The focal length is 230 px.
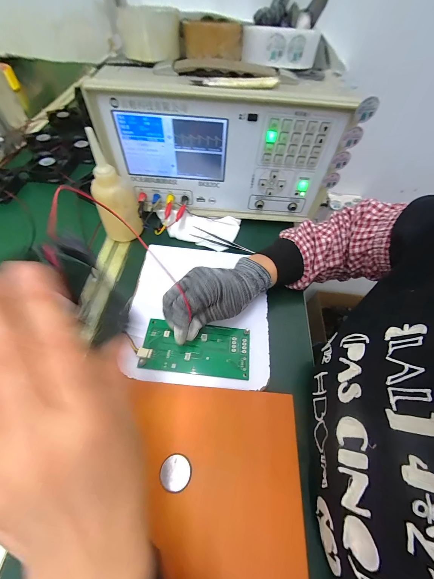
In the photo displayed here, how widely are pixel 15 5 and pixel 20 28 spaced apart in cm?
2.6

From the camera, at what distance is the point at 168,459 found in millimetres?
230

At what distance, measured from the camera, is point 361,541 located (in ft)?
0.531

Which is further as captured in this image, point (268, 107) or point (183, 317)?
point (268, 107)

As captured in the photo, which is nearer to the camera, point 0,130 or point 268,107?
point 268,107

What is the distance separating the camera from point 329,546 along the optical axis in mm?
187

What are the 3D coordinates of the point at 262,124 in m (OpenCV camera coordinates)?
(0.061, -0.222, 0.314)

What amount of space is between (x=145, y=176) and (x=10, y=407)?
37.4cm

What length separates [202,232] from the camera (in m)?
0.413

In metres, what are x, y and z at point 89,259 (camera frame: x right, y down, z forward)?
(-0.206, -0.048, 0.376)

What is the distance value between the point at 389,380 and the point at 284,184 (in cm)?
31.6

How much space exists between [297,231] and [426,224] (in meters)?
0.139

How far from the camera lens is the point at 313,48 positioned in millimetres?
321

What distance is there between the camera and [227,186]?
1.298 feet

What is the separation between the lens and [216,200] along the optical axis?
0.417 meters

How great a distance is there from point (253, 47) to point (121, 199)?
27.3cm

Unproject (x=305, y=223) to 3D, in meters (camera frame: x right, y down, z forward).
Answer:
(0.132, -0.099, 0.348)

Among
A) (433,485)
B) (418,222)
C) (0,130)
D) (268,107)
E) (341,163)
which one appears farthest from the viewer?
(0,130)

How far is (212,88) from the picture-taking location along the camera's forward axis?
0.949 ft

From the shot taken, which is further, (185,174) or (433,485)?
(185,174)

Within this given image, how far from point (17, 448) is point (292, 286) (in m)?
0.334

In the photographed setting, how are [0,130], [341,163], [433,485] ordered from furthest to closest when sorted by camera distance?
[0,130] > [341,163] > [433,485]

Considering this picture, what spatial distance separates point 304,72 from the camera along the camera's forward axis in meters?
0.329
